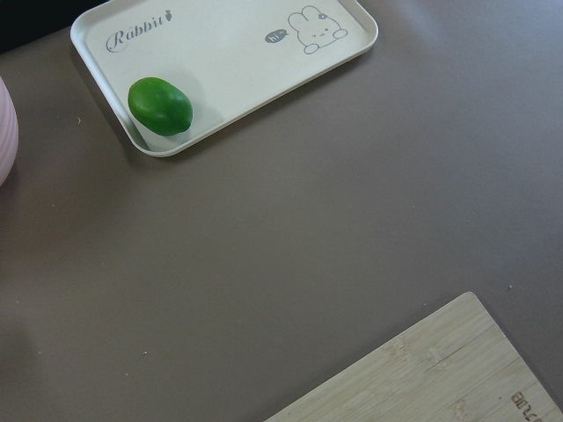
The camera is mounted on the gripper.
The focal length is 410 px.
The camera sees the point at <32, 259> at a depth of 0.380 meters.
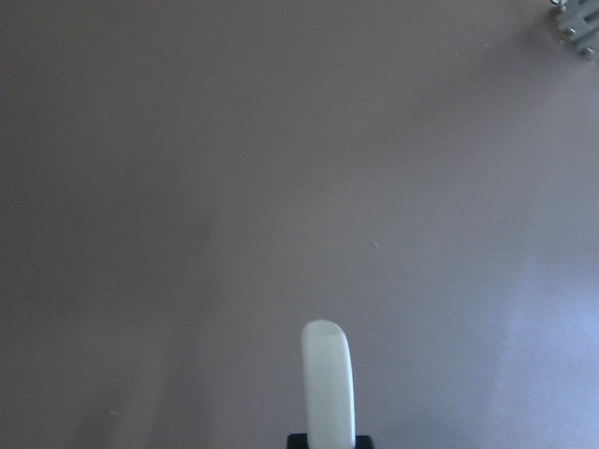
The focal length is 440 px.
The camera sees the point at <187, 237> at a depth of 0.234 meters.
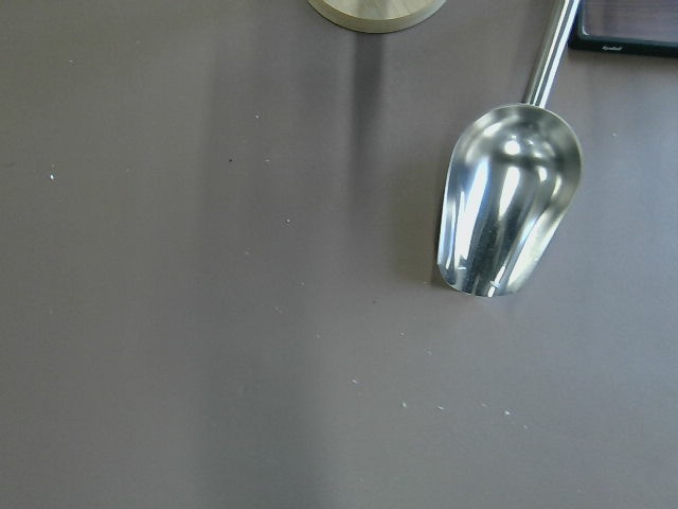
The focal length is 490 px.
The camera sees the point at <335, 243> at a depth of 0.401 meters.
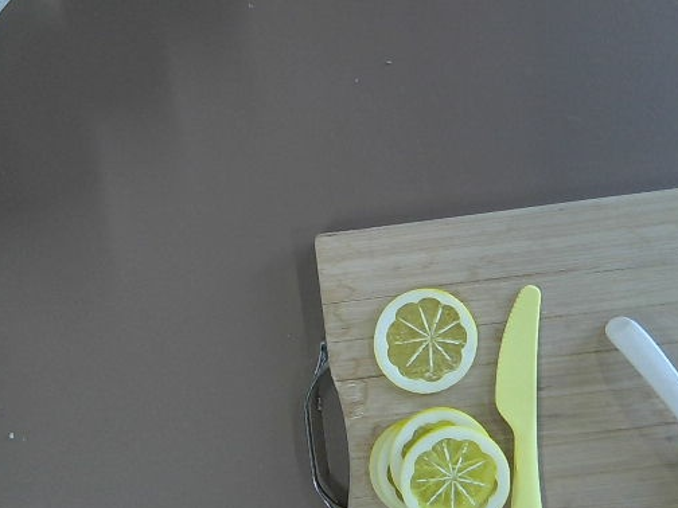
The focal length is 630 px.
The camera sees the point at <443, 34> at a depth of 0.356 meters.
